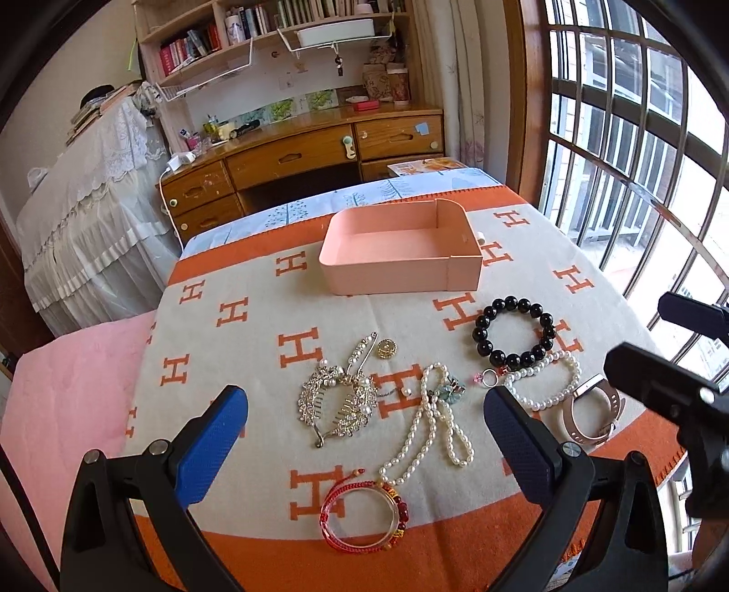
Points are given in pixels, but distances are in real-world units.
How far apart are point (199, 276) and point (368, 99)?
1.237 m

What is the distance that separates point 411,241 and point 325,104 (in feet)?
4.211

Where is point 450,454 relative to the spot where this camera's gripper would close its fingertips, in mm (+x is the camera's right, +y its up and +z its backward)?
(69, -80, -62)

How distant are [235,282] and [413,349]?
0.276 meters

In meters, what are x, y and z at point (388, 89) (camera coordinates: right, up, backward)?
(0.119, 1.015, -1.001)

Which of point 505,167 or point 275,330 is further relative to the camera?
point 505,167

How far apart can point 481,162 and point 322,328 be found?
1.011 meters

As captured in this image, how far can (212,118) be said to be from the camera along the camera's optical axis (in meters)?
1.063

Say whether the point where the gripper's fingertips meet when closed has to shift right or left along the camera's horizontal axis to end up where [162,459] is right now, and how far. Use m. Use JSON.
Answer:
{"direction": "left", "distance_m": 0.058}

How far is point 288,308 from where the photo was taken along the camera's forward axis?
0.328 m

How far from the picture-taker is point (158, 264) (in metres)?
1.004

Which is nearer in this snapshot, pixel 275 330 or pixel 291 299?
pixel 275 330

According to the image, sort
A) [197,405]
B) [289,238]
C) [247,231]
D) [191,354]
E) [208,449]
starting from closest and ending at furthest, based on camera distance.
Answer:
[208,449] < [197,405] < [191,354] < [289,238] < [247,231]

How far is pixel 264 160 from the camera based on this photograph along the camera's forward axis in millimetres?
895

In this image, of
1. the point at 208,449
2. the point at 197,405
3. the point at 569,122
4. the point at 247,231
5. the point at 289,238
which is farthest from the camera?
the point at 569,122

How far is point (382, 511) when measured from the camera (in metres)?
0.171

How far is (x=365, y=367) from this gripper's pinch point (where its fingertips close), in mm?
131

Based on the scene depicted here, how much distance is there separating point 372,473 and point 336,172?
44.09 inches

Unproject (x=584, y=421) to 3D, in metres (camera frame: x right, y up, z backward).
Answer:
(0.199, -0.101, -0.178)

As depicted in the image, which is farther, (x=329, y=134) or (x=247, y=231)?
(x=329, y=134)

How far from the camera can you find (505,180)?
0.845 m

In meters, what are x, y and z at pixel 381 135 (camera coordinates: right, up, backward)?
(0.067, 0.633, -0.879)

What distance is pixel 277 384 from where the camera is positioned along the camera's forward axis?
26.1 cm

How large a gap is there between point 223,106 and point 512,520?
174.9cm

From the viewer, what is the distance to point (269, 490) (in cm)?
19.1

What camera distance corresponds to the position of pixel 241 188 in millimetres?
960

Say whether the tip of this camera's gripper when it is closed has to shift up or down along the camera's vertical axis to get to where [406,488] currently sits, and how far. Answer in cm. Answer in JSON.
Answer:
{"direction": "down", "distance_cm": 10.2}
